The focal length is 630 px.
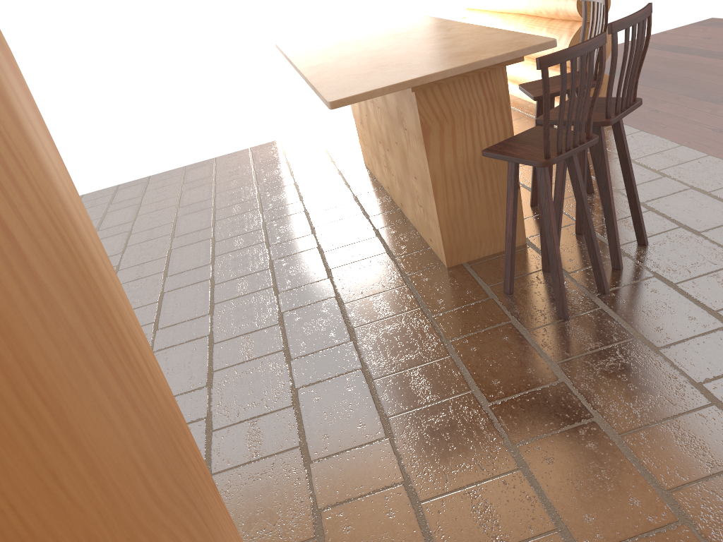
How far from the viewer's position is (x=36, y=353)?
587mm

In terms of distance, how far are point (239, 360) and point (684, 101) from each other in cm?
466

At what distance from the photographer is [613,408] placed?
101 inches

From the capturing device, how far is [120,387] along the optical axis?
2.24 ft

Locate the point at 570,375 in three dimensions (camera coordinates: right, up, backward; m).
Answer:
(0.94, -0.47, -2.81)

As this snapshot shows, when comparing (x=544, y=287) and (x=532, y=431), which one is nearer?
(x=532, y=431)

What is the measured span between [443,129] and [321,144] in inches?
148

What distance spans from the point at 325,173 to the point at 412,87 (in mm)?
3149

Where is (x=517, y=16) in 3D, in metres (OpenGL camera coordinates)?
(1.61, 2.61, -6.43)

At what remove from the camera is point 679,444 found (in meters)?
2.34

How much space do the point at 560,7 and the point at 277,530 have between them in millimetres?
4916

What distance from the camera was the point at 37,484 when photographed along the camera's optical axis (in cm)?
58

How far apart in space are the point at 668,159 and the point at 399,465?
3371 millimetres

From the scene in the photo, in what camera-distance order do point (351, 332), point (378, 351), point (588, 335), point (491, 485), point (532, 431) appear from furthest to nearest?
point (351, 332)
point (378, 351)
point (588, 335)
point (532, 431)
point (491, 485)

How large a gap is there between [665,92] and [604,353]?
4166mm

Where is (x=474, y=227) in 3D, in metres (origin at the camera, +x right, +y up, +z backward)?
(0.70, 0.27, -3.85)

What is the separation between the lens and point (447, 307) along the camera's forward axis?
139 inches

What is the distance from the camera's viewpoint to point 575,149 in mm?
2872

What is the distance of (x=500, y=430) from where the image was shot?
103 inches

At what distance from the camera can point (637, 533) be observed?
2064 millimetres

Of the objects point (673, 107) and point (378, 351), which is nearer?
point (378, 351)

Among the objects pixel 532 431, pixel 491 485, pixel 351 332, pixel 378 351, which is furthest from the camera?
pixel 351 332

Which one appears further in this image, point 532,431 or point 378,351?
point 378,351
